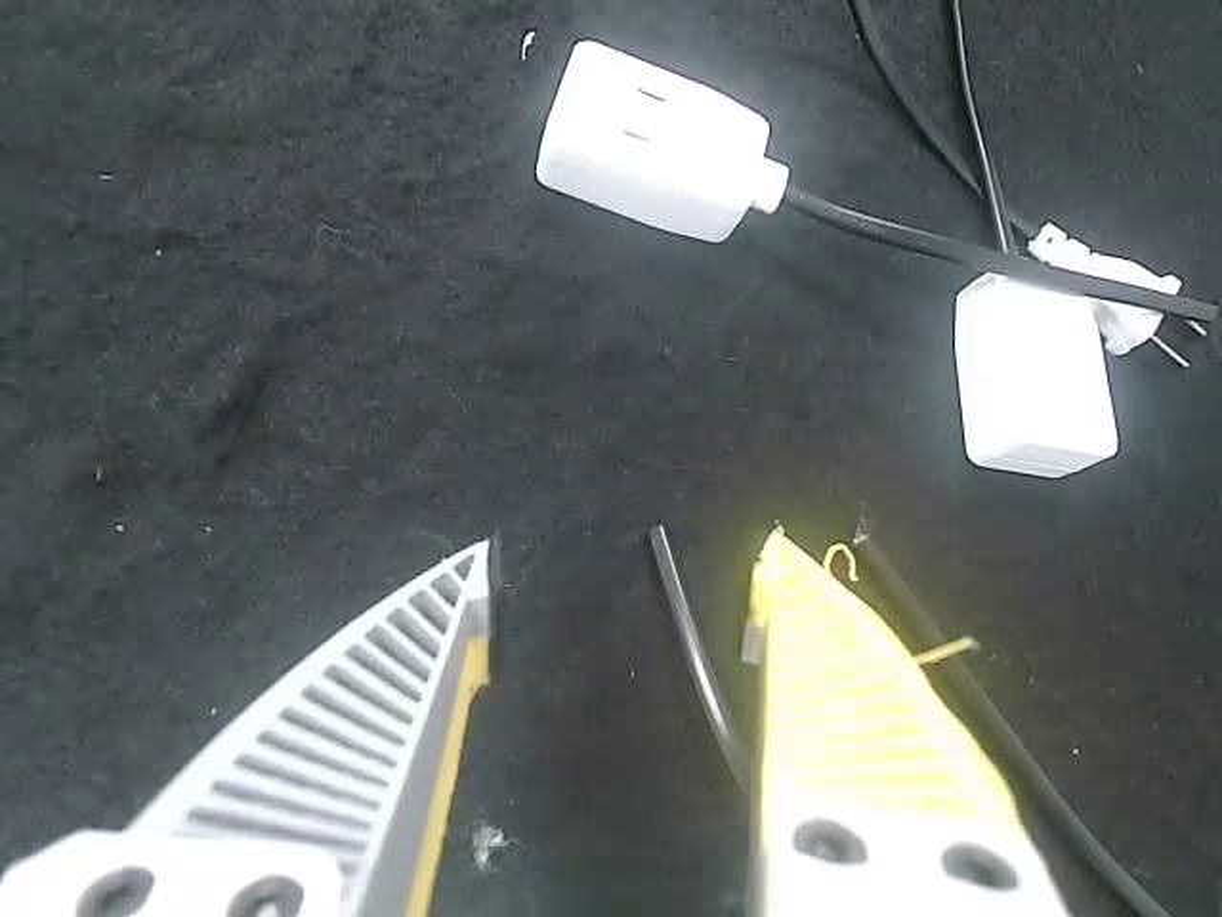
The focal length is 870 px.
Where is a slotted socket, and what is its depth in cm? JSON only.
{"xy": [650, 146], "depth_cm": 19.5}
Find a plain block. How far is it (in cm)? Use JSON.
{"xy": [1032, 373], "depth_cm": 20.3}
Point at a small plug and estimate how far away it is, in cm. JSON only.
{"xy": [1119, 314], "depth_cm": 22.7}
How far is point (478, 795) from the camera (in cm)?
16.7
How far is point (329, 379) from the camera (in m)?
0.184
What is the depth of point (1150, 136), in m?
0.264
